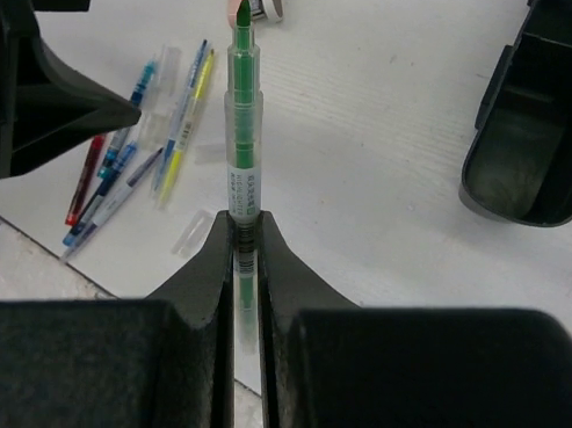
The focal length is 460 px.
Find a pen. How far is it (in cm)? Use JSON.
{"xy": [121, 195], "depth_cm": 40.2}
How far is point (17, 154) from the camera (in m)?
0.219
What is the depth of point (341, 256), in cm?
32.9
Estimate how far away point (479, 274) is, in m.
0.293
